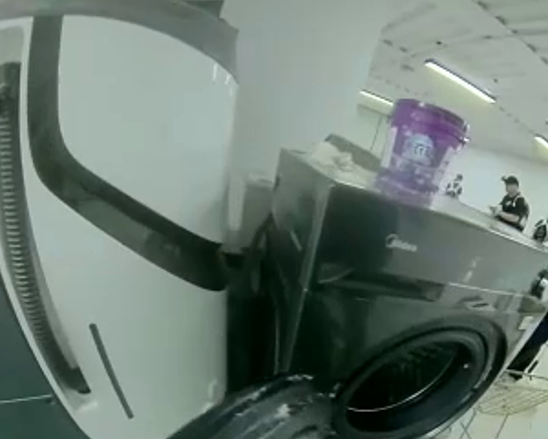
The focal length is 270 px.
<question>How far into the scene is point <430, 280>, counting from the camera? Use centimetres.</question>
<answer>33.7 cm</answer>
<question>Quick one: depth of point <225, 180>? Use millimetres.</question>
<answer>528 mm</answer>
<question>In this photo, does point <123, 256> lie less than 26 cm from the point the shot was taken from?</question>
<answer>No</answer>
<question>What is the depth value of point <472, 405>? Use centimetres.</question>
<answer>48.2 cm</answer>
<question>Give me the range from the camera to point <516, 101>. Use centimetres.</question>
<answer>325.5 cm</answer>
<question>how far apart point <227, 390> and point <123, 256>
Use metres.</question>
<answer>0.487 m</answer>
